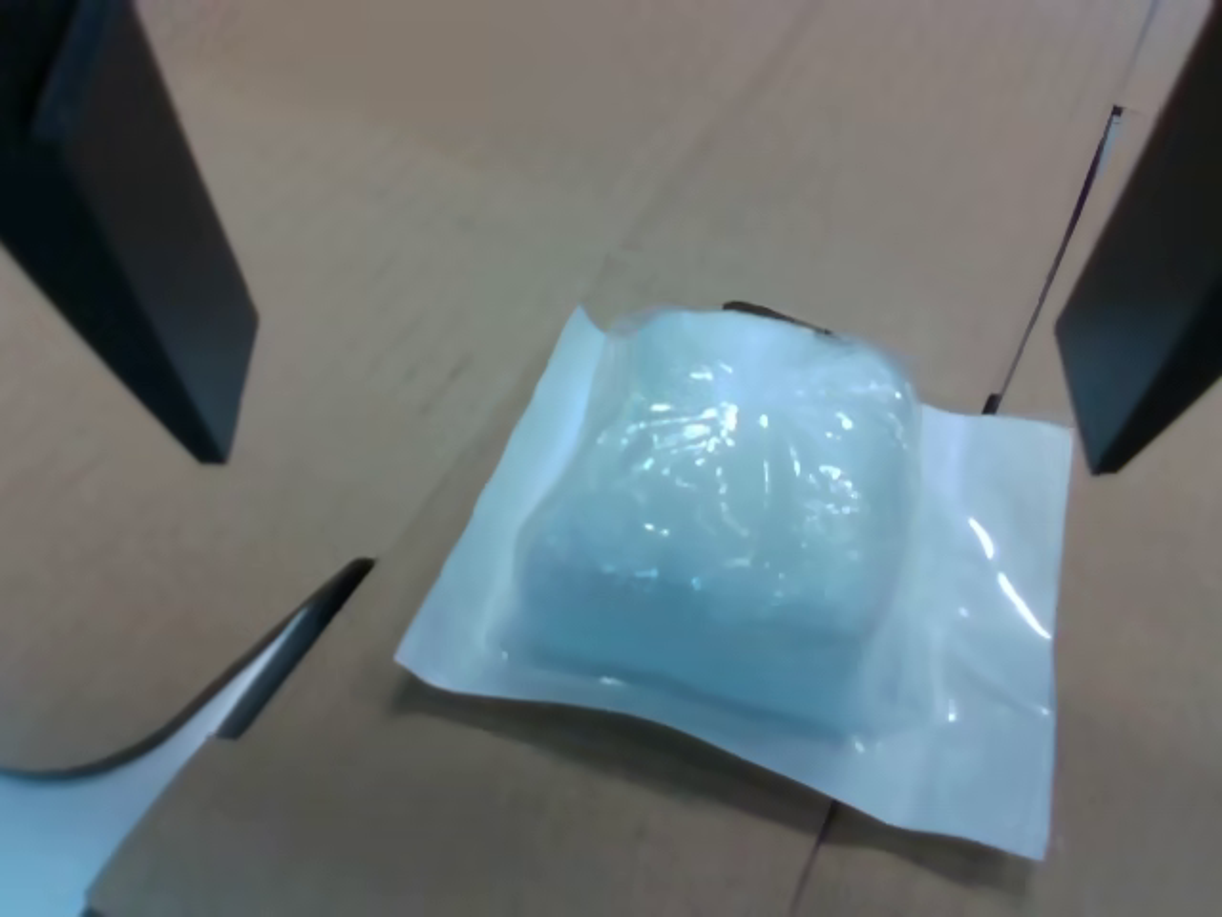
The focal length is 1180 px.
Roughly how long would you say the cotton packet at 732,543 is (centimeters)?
8.6 cm.

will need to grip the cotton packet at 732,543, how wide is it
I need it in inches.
2.4 in.

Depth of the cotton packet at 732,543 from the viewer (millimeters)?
149 mm.

